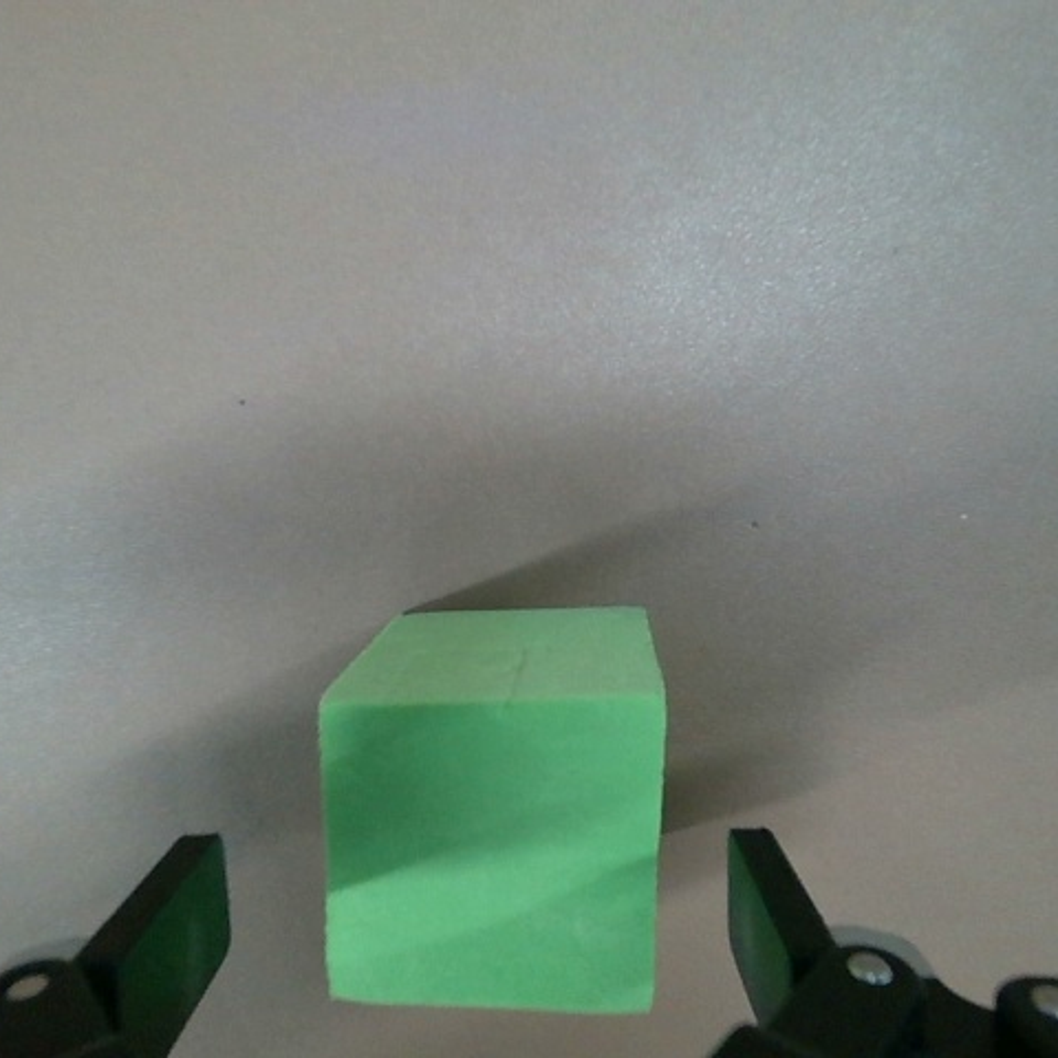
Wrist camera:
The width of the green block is 5.8 cm.
